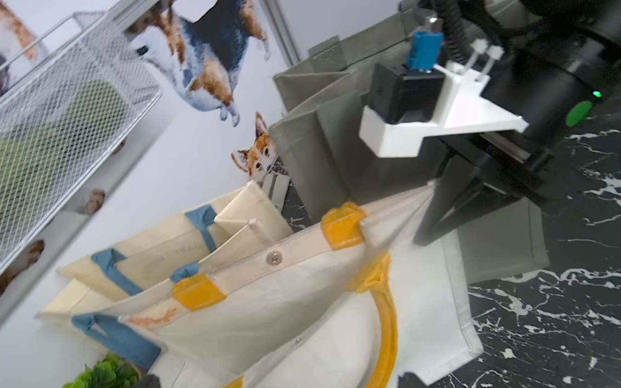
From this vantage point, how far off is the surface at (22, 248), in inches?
About 11.8 in.
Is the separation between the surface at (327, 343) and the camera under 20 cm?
No.
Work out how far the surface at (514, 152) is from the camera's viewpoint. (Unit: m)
About 0.205 m.
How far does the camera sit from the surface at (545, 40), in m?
About 0.207 m.
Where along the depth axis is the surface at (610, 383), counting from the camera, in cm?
About 32.6 cm.
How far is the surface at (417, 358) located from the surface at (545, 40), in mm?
About 286 mm.
